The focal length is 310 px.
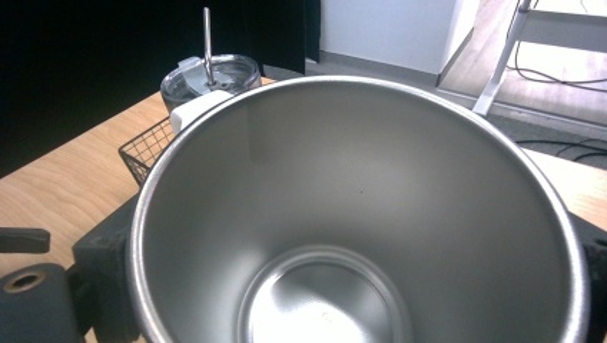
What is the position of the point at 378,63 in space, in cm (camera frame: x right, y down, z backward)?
(46.1, -65.5, -189.1)

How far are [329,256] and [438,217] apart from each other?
0.041 meters

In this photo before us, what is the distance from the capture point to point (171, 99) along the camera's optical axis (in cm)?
25.6

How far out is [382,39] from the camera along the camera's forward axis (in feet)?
5.938

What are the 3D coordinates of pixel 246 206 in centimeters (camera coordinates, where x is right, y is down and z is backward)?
(-1.7, 1.1, -9.7)

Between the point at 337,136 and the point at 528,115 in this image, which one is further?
the point at 528,115

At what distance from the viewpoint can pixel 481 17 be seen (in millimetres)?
2500

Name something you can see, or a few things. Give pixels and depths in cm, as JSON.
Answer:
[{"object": "wide stainless steel cup", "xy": [344, 215], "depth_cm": 10.7}, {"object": "straw", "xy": [208, 46], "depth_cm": 27.7}]

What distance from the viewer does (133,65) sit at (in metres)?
1.032

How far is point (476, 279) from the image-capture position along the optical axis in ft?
0.267

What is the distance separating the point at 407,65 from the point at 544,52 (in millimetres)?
977

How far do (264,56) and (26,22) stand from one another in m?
1.027

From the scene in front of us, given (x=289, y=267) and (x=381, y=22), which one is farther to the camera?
(x=381, y=22)

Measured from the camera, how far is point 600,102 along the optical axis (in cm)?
157.1

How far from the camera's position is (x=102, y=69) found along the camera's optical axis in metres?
0.954

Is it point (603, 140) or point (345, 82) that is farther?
point (603, 140)

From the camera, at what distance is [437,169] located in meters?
0.089

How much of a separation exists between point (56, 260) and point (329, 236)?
370 mm
